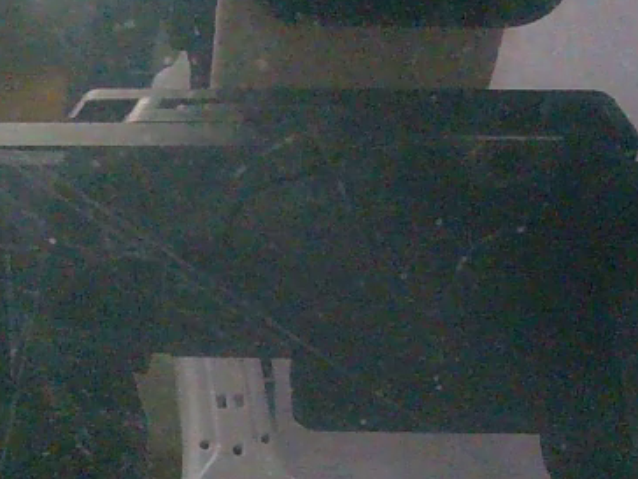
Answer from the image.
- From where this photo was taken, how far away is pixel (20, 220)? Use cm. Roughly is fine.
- About 6 cm
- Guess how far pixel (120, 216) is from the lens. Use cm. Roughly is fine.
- About 6 cm
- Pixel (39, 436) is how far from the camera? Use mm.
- About 72 mm
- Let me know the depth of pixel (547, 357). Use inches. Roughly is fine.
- About 3 in
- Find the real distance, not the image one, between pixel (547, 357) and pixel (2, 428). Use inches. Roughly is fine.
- About 2 in
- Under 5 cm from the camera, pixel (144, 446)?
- No
